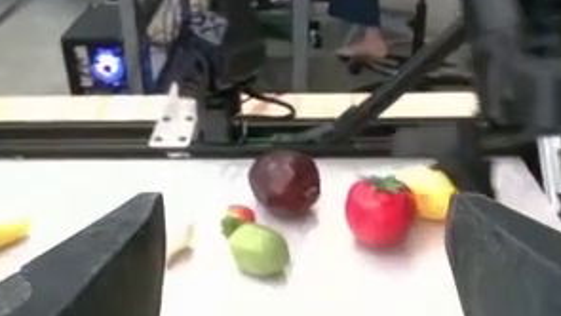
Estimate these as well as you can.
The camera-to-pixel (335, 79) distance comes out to one hundred eleven inches.
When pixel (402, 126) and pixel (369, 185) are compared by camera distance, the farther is pixel (402, 126).
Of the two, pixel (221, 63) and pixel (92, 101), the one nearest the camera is pixel (221, 63).
